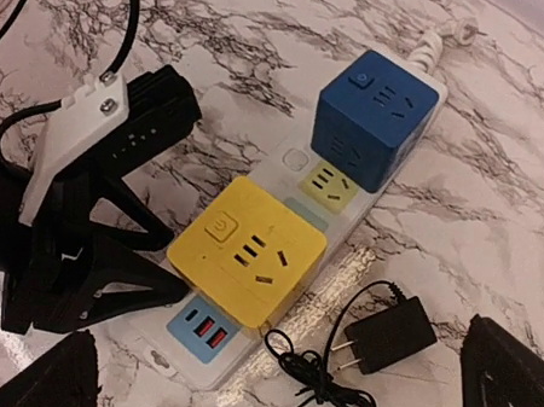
Forward gap along the gripper's pointing direction between gripper tips and the black plug @ (383, 338)?
Answer: 10.1 centimeters
The black plug @ (383, 338) — left of the gripper or not?
Answer: No
